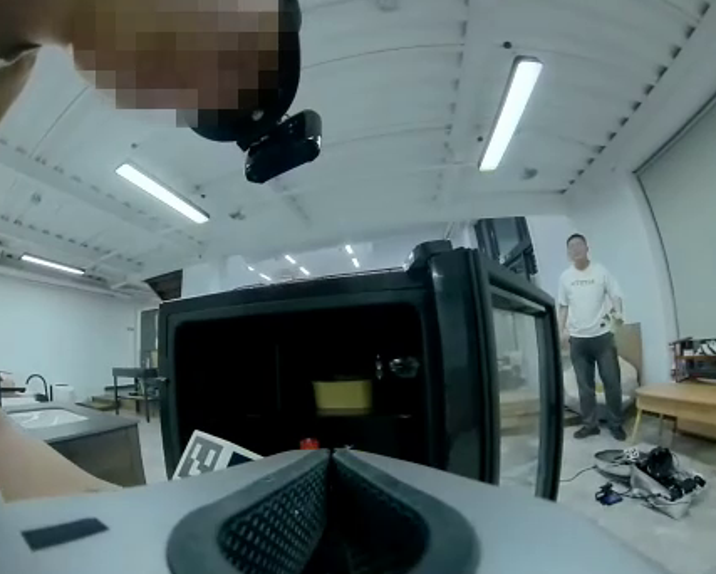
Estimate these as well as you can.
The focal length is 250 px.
the spot at pixel (430, 450) depth estimate: 0.225 m
farther from lens, the spot at pixel (472, 346) or the spot at pixel (140, 242): the spot at pixel (140, 242)
sensor-to-spot at pixel (150, 459) distance: 1.649 m
the spot at pixel (525, 318) depth value: 0.390 m
estimated depth of the spot at pixel (228, 311): 0.288 m
